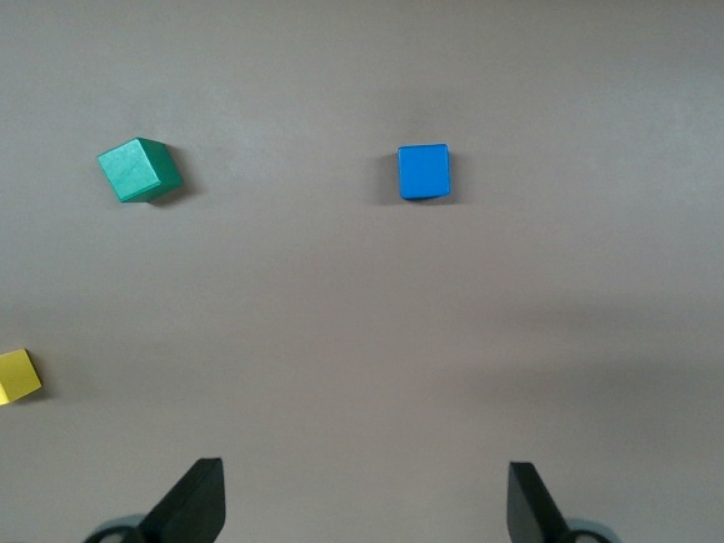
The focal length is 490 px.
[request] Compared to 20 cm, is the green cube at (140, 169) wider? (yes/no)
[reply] no
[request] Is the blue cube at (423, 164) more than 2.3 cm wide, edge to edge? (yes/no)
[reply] yes
